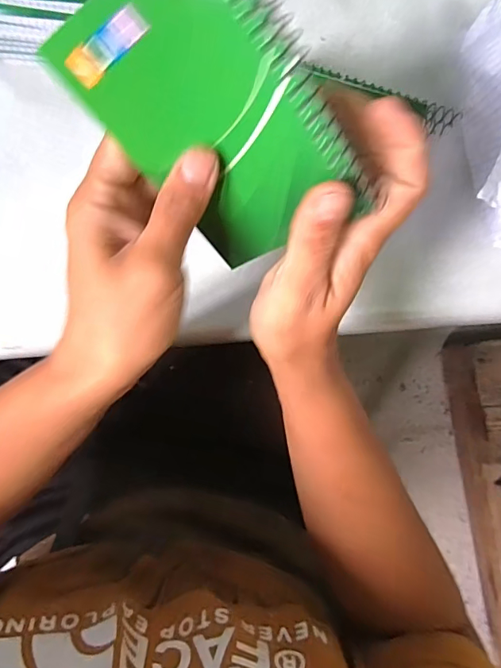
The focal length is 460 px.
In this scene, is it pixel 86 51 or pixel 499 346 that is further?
pixel 499 346

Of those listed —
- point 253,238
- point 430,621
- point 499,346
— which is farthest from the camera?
point 499,346

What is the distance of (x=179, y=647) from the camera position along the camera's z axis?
0.266m

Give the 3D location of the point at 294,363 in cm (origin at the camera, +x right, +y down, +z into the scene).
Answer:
(2.2, 1.2, 24.2)

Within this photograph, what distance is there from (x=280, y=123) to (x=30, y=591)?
291 millimetres

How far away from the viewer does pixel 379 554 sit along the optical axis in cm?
28.5

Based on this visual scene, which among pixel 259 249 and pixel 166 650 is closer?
pixel 259 249

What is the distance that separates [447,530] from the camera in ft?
3.854

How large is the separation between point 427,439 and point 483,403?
0.203 m

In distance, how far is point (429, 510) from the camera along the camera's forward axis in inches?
46.37

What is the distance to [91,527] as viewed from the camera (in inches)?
16.03

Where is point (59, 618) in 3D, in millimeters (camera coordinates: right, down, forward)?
(-103, 148, 265)

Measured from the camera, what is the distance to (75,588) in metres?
0.293

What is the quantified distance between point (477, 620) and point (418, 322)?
1060 mm

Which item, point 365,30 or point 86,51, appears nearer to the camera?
point 86,51

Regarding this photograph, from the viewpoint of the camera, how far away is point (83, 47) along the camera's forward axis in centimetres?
15.7

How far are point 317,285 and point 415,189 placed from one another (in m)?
0.059

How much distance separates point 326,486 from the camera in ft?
0.914

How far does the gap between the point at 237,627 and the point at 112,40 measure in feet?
0.948

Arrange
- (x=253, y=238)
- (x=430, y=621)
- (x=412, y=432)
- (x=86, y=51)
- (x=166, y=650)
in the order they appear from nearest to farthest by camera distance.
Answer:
1. (x=86, y=51)
2. (x=253, y=238)
3. (x=166, y=650)
4. (x=430, y=621)
5. (x=412, y=432)

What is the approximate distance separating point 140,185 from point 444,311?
0.876ft

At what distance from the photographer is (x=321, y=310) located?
21.0 centimetres

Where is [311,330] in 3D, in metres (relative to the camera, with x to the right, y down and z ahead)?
(0.028, -0.004, 0.220)
